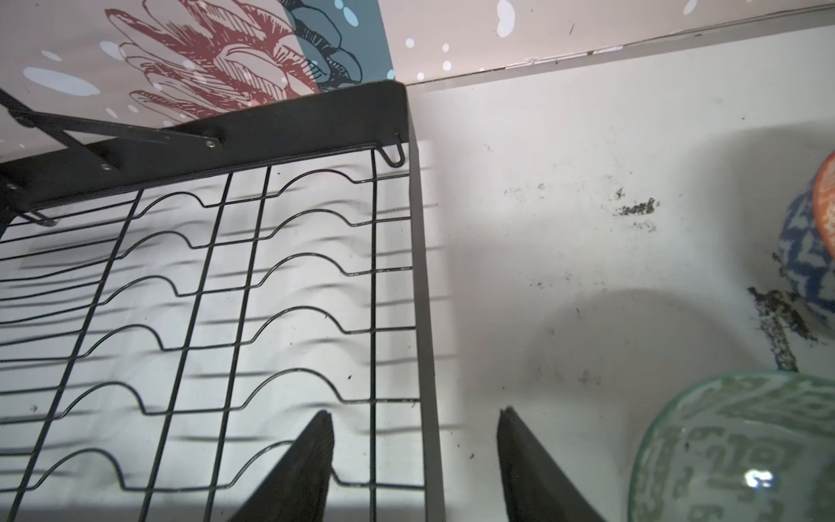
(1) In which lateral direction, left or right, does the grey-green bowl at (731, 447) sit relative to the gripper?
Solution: right
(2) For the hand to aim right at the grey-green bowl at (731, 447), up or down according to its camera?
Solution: down
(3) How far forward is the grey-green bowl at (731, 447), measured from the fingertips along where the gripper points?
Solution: 2.3 cm
